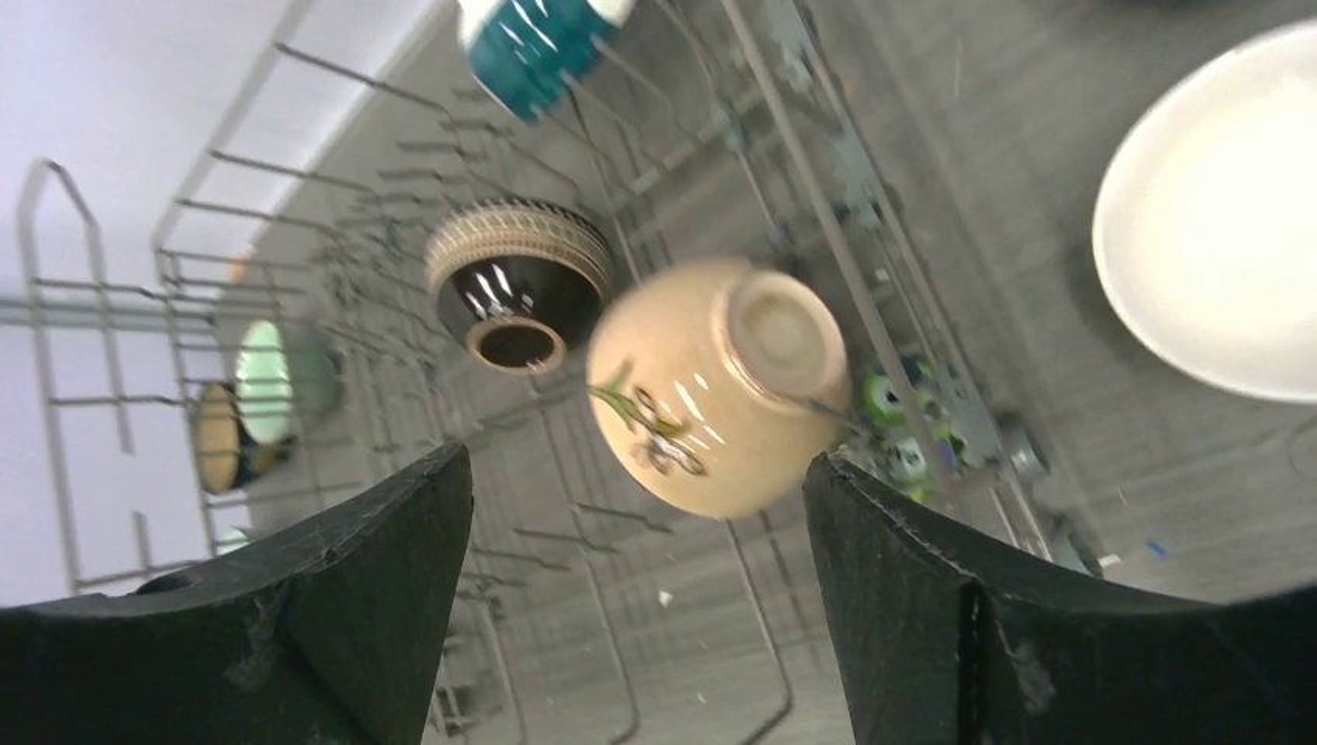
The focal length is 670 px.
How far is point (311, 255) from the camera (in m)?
0.708
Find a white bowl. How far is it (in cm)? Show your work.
Position in the image: (1204, 218)
Edge pixels: (1205, 65), (1205, 381)
Apparent size = 381 - 65 = 316 px
Real size: about 10.1 cm
Distance = focal length * real size / apparent size = 670 * 10.1 / 316 = 21.4 cm
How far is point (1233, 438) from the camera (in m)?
0.257
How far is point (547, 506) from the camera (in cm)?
49.1
